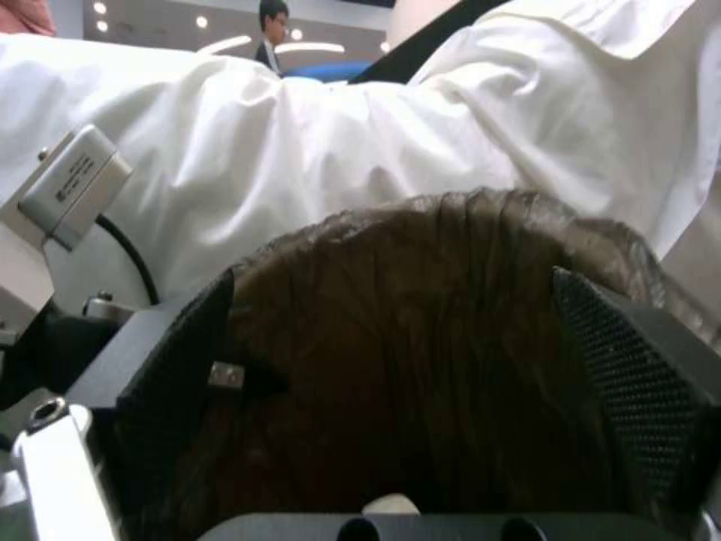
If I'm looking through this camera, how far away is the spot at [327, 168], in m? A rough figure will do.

0.30 metres

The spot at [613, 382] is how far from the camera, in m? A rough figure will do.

0.09 metres

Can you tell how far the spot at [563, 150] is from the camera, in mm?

289 millimetres

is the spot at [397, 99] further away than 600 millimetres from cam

no

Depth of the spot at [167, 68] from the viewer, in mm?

298 millimetres

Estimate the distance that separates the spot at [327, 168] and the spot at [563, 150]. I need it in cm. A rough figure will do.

19 centimetres

